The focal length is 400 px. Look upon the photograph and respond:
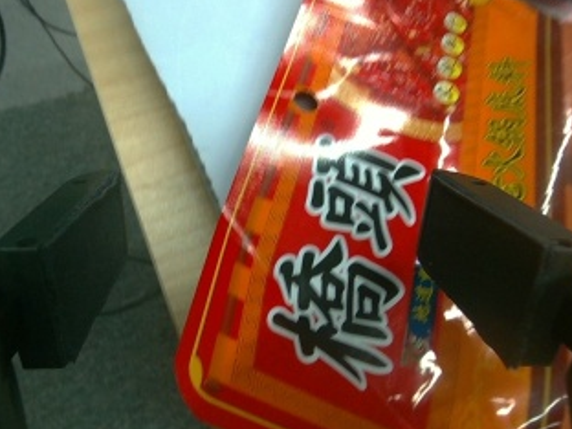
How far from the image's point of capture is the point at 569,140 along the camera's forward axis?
126 millimetres

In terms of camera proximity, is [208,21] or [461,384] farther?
[208,21]

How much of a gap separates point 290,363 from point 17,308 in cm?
5.9

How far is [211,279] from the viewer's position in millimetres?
96

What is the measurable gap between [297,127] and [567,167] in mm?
79

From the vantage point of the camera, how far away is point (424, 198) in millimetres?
118

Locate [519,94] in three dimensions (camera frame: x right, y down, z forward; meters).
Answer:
(0.075, -0.039, 0.134)

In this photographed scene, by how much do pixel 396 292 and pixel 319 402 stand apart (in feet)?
0.111

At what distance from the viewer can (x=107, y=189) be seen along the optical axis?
8.8 centimetres

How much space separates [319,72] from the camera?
126 mm

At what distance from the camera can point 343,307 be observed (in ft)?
0.333

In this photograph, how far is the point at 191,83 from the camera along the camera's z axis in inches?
5.08

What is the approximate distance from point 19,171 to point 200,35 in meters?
0.836

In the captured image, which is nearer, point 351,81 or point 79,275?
point 79,275

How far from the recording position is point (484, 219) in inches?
3.21

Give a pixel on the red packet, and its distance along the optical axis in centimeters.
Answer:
[356,268], 10.6 centimeters

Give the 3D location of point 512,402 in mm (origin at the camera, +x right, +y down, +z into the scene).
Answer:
(54, 45, 101)

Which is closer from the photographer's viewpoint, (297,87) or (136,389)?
(297,87)
